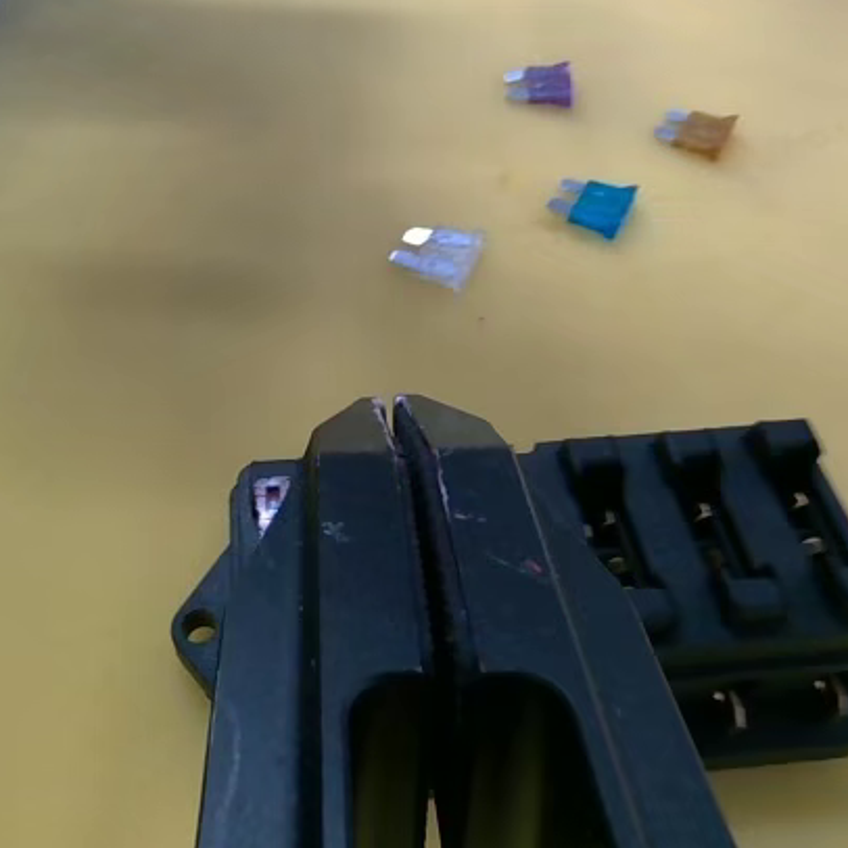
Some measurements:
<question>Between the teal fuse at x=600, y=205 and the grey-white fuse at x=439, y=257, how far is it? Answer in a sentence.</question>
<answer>The Euclidean distance from the grey-white fuse at x=439, y=257 to the teal fuse at x=600, y=205 measures 4.4 cm.</answer>
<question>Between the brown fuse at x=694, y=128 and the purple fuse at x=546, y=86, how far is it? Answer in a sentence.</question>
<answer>The Euclidean distance from the purple fuse at x=546, y=86 to the brown fuse at x=694, y=128 measures 4.3 cm.</answer>
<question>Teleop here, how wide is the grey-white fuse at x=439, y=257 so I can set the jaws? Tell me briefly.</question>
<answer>For the grey-white fuse at x=439, y=257, the width is 1.9 cm.</answer>
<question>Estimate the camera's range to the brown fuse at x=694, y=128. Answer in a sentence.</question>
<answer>The scene depth at the brown fuse at x=694, y=128 is 22.5 cm.</answer>
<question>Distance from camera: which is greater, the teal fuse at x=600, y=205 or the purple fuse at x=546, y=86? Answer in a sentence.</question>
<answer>Comparing how far the teal fuse at x=600, y=205 and the purple fuse at x=546, y=86 are from the camera, the farther is the purple fuse.</answer>
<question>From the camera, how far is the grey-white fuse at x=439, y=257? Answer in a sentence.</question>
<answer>Seen from the camera, the grey-white fuse at x=439, y=257 lies at a depth of 19.3 cm.</answer>
